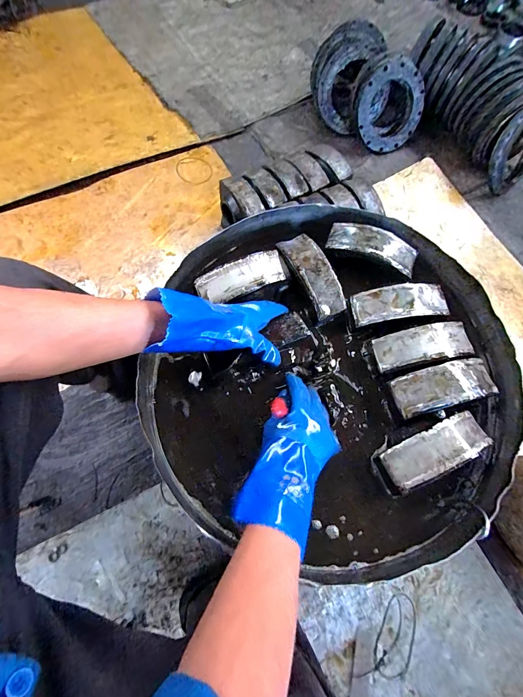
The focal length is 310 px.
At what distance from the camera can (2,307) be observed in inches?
11.19

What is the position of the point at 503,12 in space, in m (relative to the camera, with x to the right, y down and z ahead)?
(1.091, -1.513, 1.419)

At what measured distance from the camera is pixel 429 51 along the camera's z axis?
40.38 inches

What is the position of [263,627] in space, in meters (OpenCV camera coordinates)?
(0.002, 0.224, 0.253)

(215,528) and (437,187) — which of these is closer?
(215,528)

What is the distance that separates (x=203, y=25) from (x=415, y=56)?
88.4cm

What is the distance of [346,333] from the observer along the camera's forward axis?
0.548 m

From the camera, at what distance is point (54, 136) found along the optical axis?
43.08 inches

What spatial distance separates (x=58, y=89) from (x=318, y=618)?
5.971ft

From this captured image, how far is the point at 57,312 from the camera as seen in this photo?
12.54 inches

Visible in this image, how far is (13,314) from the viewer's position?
0.947 feet

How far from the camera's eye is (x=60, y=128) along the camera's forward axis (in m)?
1.101

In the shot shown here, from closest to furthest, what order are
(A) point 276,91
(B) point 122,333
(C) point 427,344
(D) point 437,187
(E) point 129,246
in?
(B) point 122,333 → (C) point 427,344 → (E) point 129,246 → (D) point 437,187 → (A) point 276,91

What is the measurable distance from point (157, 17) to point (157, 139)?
1.959ft

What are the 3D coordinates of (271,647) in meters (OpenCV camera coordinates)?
(0.007, 0.233, 0.245)

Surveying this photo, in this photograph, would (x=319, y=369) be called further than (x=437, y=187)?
No

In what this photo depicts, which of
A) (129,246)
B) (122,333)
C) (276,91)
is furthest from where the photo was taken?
(276,91)

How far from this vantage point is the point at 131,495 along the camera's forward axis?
0.733 meters

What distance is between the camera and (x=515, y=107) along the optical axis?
961mm

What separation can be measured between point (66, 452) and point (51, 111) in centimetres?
118.4

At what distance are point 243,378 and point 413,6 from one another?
2.007m

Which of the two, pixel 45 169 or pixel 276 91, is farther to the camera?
pixel 276 91

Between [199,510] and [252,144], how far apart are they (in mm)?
1211
